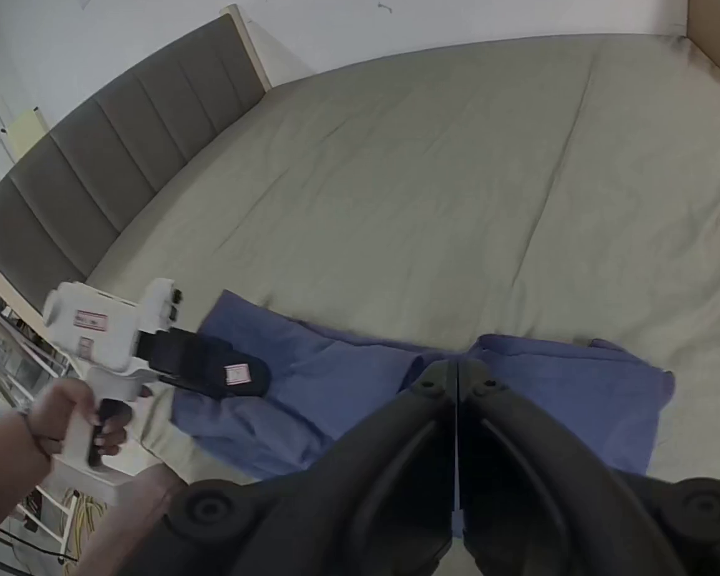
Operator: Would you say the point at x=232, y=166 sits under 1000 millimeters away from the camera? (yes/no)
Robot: Yes
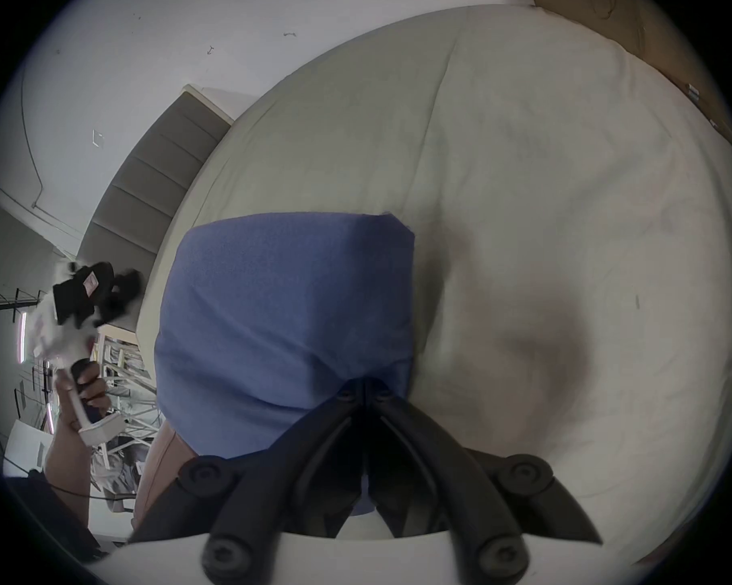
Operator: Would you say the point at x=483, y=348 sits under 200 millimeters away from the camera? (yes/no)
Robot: Yes
